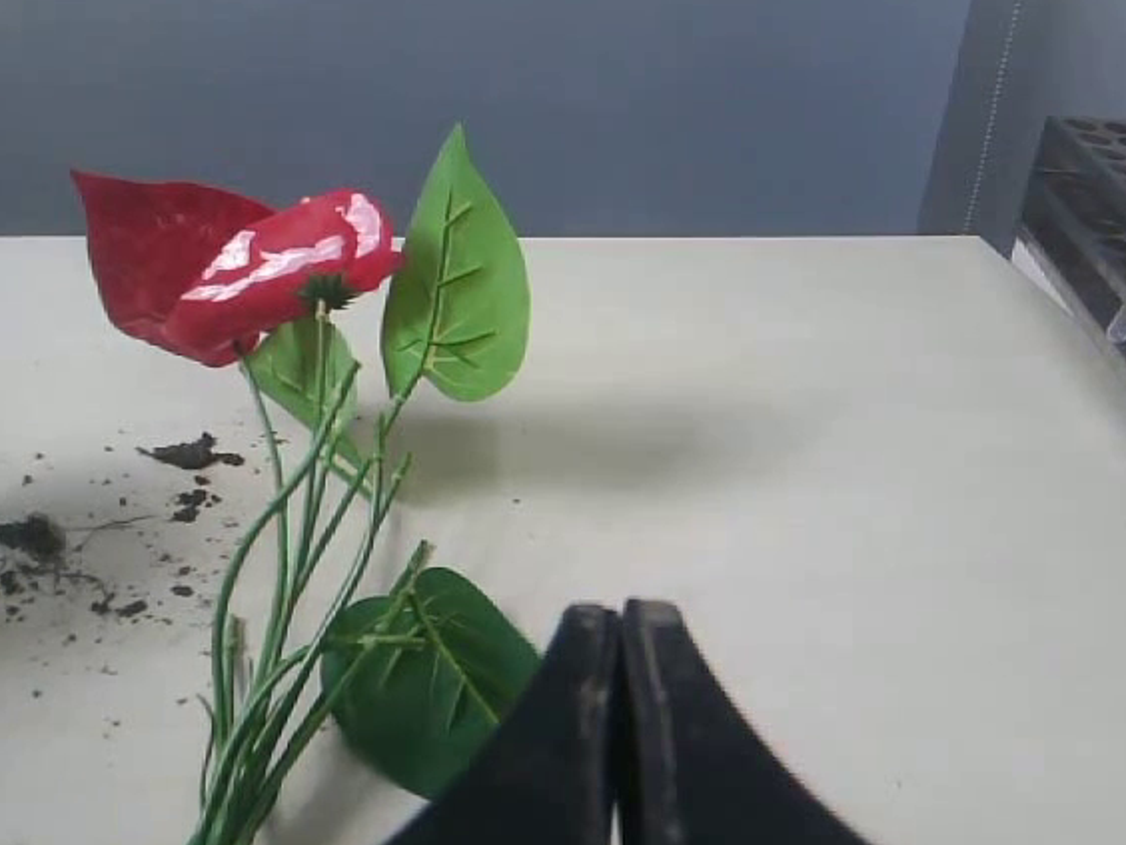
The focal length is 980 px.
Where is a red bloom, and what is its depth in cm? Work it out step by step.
Pixel: (200, 270)
Endpoints: (227, 361), (239, 196)
Size in pixels = sqrt((239 - 227)^2 + (361 - 196)^2) = 165 px
Real size: about 7.8 cm
Depth = focal length * real size / size in pixels = 980 * 7.8 / 165 = 46.3 cm
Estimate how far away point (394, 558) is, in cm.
42.0
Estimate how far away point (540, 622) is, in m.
0.391
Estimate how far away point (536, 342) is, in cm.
58.4
